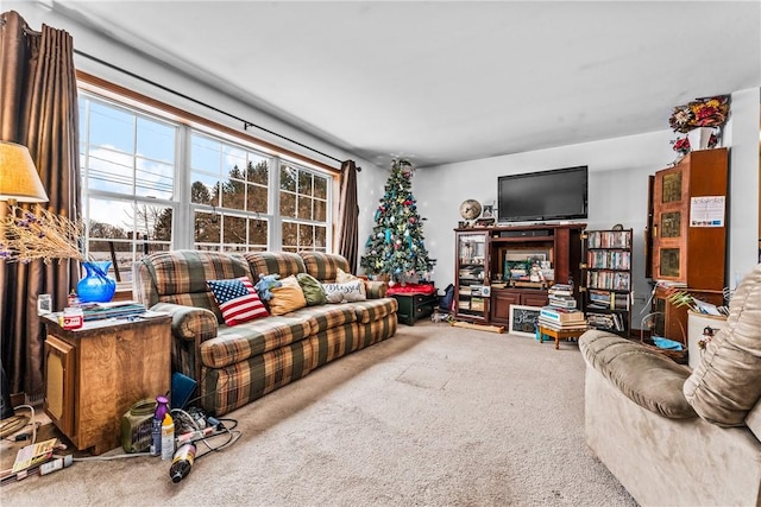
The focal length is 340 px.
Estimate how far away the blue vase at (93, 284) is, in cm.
179.7
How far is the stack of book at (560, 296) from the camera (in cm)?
371.1
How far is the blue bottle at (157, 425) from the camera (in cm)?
153.8
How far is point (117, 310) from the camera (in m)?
1.730
